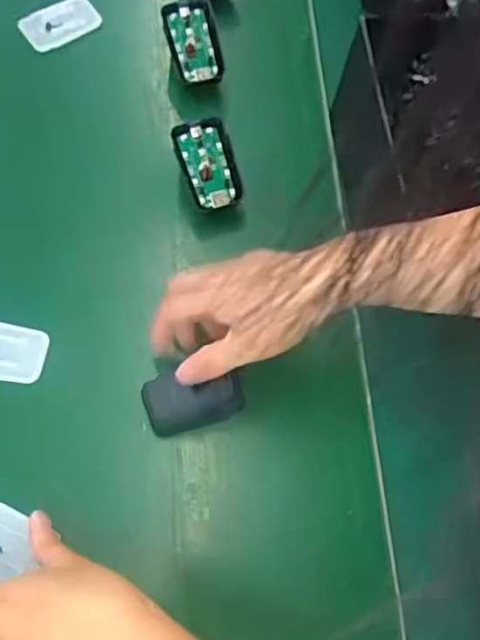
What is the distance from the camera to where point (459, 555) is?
0.433m

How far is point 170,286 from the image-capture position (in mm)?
411

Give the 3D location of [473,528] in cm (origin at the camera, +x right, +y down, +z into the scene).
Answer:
(18.0, 16.4, 43.7)

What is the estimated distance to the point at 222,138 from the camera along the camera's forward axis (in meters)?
0.498

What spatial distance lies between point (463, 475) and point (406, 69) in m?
0.306

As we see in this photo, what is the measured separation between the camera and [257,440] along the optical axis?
0.492 m

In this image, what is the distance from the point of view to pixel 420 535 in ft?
1.460

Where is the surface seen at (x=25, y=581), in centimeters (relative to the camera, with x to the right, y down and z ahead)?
(-11.8, 14.4, 29.6)

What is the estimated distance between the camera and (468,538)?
43.5 cm

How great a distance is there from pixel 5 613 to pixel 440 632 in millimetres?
310

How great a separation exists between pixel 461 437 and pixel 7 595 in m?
0.347

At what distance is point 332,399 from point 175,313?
16.4 cm

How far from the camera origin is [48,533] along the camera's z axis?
0.340m

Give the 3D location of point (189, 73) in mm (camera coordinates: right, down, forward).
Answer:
(-44, -199, 544)

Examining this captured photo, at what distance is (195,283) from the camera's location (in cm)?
40.2

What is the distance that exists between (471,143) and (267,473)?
289 mm

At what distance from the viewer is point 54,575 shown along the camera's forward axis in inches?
11.80
